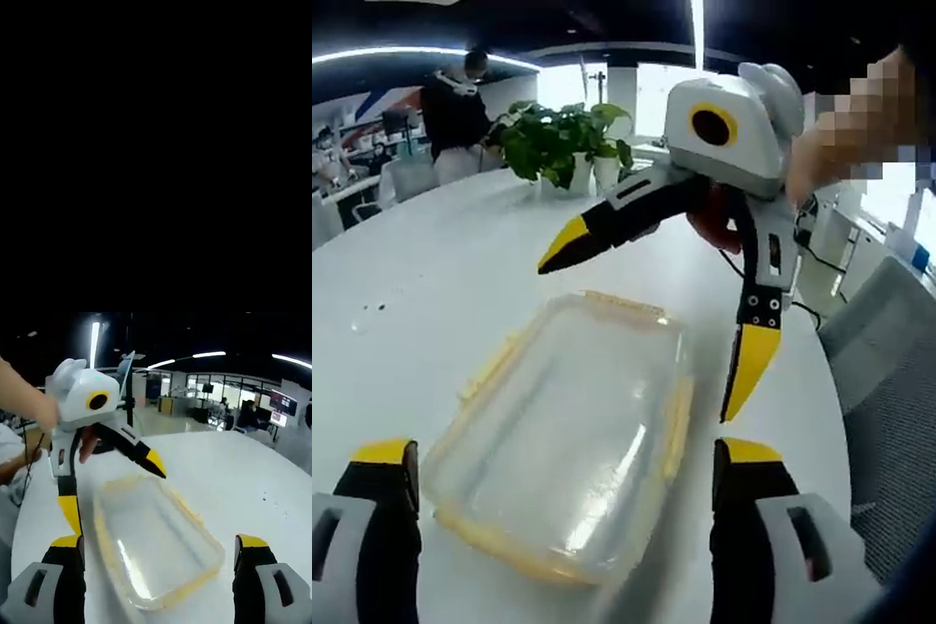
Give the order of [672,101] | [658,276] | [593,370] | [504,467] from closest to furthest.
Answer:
[672,101], [504,467], [593,370], [658,276]

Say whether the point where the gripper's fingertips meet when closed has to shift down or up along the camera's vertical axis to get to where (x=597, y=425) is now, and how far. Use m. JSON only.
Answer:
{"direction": "down", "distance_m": 0.036}

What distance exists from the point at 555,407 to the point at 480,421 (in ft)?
0.206

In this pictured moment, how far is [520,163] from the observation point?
0.619m

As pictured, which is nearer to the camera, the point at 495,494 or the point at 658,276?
the point at 495,494

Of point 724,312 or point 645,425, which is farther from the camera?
point 724,312

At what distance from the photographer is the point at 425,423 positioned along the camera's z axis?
0.547 ft

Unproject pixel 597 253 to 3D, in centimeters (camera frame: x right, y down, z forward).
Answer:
(-1.9, -4.4, 20.1)

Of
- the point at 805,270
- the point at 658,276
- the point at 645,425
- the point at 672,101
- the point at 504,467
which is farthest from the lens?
the point at 805,270

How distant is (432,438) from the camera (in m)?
0.158

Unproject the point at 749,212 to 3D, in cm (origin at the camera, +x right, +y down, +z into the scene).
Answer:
(8.2, -6.2, 15.4)

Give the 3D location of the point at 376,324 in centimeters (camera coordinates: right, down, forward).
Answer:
(-30.6, 1.5, 24.0)

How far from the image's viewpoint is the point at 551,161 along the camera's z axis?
1.976 ft

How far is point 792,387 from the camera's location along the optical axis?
0.825 ft

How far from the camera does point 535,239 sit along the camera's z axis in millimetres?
458

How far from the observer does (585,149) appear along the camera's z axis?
0.625m

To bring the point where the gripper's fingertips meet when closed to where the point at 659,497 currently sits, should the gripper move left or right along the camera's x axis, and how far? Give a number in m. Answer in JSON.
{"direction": "right", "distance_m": 0.053}

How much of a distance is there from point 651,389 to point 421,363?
22.3 cm

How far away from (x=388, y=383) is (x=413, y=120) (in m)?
4.738

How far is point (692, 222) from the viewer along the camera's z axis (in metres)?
0.216

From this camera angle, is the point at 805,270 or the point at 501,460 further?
the point at 805,270

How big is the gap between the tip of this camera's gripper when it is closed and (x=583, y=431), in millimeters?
82

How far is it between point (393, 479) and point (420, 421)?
0.156m

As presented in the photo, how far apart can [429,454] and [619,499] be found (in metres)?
0.144

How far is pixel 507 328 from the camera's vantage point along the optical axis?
272 millimetres

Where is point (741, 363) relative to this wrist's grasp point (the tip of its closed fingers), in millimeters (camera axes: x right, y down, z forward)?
(82, -27, 3)

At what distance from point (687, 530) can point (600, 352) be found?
0.589 ft
